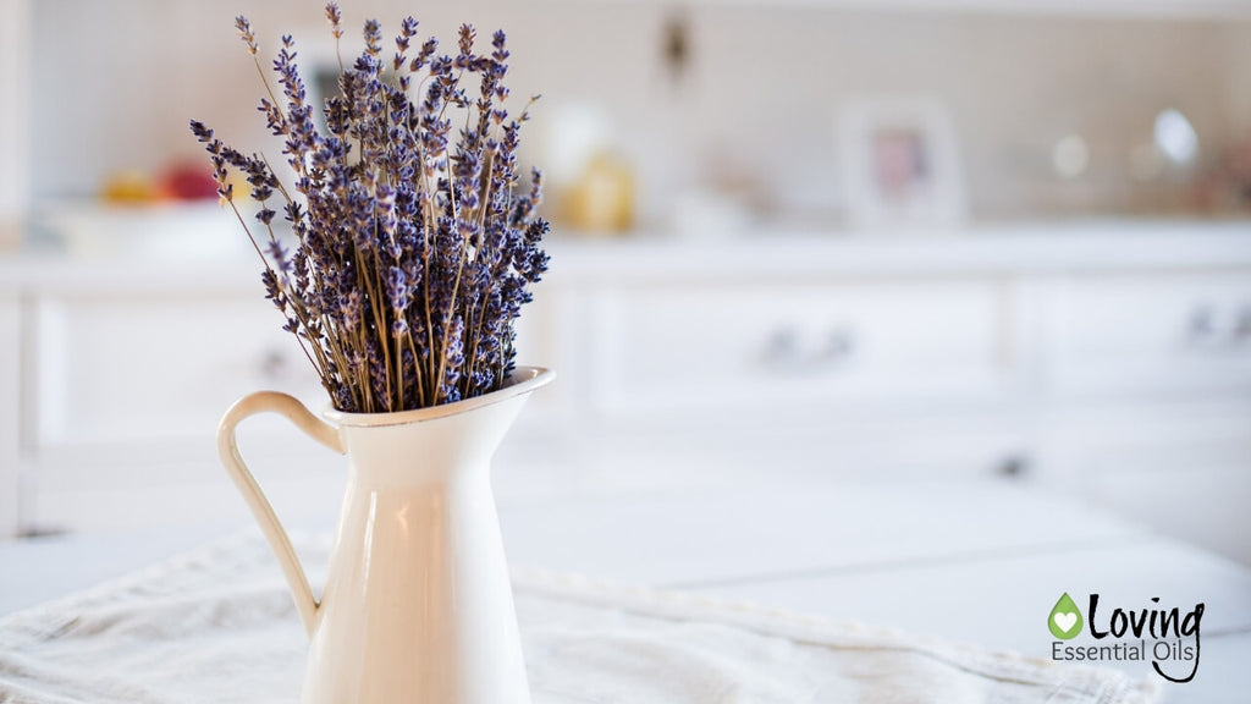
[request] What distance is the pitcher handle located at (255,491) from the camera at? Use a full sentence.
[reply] Looking through the camera, the pitcher handle located at (255,491) is about 1196 mm away.
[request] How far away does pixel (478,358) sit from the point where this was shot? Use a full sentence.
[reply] The camera sees pixel (478,358) at a depth of 1154 mm.
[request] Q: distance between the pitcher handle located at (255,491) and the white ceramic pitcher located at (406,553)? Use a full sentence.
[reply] The estimated distance from the white ceramic pitcher located at (406,553) to the pitcher handle located at (255,491) is 135 mm.
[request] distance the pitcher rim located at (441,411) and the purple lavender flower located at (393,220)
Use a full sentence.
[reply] A string stretched from the pitcher rim located at (441,411) to the purple lavender flower located at (393,220) would measure 129 mm.
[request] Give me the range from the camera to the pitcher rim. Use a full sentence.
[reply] Looking through the camera, the pitcher rim is about 1112 mm away.
